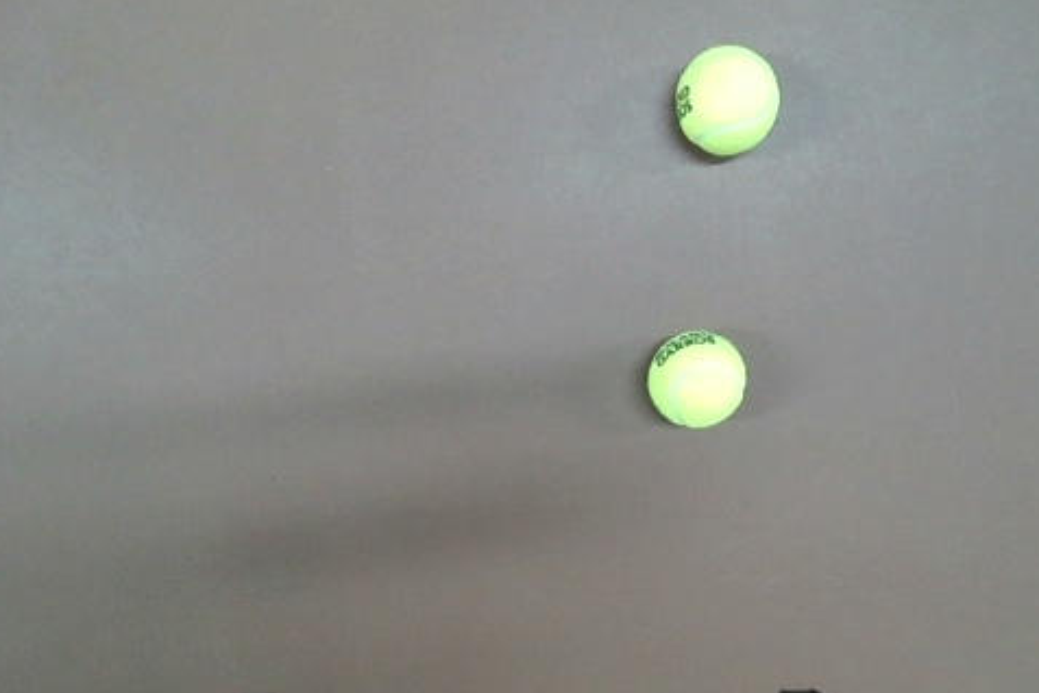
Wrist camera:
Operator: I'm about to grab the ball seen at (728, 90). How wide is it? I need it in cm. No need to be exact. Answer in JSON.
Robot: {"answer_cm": 7}
